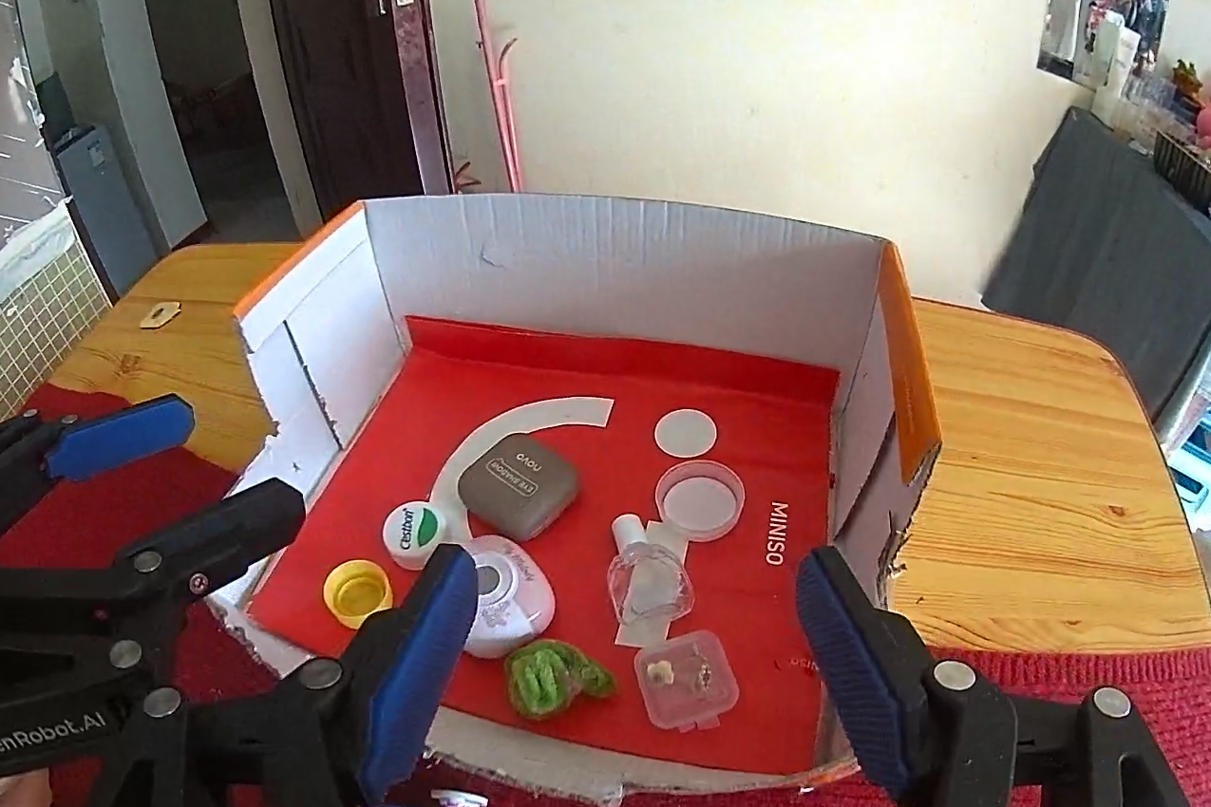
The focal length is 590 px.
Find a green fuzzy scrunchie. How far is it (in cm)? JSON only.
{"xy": [551, 679], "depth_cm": 18.6}
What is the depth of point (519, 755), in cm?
16.8
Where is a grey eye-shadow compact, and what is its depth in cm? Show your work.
Pixel: (520, 488)
Opposite edges: (484, 523), (552, 449)
Apparent span = √((552 − 484)² + (523 − 449)²) = 100 px
Actual span ≈ 4.8 cm
Distance = focal length × actual span ÷ apparent span = 590 × 4.8 ÷ 100 = 28.3 cm
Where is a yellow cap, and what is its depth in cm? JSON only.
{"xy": [357, 593], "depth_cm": 23.1}
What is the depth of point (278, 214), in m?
2.16
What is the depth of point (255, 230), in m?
2.06
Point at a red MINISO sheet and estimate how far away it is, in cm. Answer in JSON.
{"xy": [731, 368], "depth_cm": 31.1}
